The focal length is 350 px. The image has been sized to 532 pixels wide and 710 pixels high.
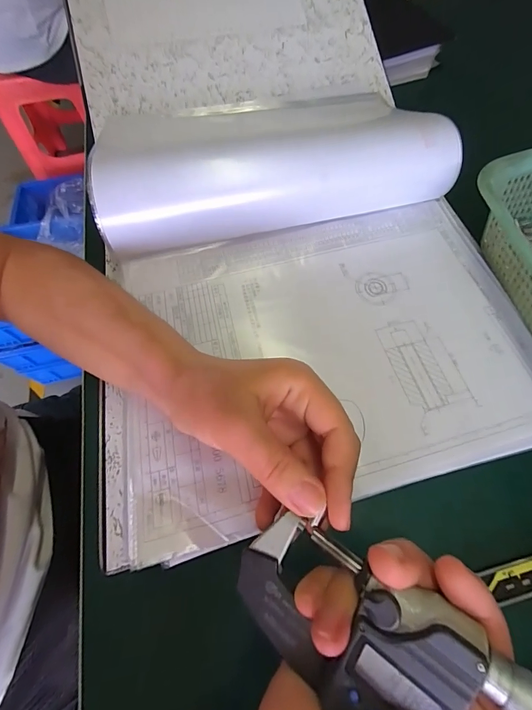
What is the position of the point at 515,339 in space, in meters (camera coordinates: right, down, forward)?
(0.191, -0.017, 0.265)

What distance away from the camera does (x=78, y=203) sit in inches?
30.76

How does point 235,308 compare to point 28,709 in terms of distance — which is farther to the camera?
point 28,709

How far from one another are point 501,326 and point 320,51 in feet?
1.20

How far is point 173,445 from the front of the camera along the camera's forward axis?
0.805ft

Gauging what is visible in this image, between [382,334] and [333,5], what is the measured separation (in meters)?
0.41

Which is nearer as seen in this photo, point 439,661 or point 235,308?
point 439,661

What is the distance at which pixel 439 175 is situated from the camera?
27.5 cm

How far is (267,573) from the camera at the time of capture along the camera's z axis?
18.1 centimetres

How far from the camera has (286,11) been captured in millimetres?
337

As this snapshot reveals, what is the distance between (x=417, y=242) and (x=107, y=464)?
300 millimetres

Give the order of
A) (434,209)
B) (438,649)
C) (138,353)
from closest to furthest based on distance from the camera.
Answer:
1. (438,649)
2. (138,353)
3. (434,209)

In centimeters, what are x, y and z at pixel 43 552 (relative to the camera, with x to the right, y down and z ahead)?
(-17.2, 14.5, 31.2)

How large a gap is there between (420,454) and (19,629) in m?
0.32

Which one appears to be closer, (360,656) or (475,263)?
(360,656)

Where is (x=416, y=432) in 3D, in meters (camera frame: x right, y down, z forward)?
(0.102, 0.046, 0.246)

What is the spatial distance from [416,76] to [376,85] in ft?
0.38

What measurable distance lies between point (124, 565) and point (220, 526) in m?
0.06

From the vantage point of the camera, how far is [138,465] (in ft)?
0.79

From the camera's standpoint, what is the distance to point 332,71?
354mm

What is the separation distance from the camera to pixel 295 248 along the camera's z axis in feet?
0.99

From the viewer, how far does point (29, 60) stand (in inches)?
29.05

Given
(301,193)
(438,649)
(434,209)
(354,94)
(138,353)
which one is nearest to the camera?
(438,649)
